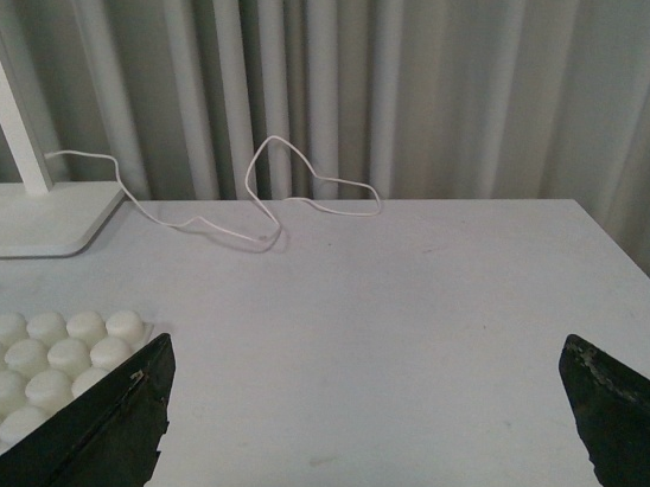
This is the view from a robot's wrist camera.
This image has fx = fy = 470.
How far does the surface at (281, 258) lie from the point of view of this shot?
19.0 inches
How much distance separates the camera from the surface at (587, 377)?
3.6 inches
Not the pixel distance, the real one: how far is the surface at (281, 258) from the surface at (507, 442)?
10.5 inches
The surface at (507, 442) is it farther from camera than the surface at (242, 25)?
no
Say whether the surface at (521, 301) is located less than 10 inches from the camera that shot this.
no
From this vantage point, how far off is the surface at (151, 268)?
18.6 inches
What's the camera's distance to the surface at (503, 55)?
21.1 inches
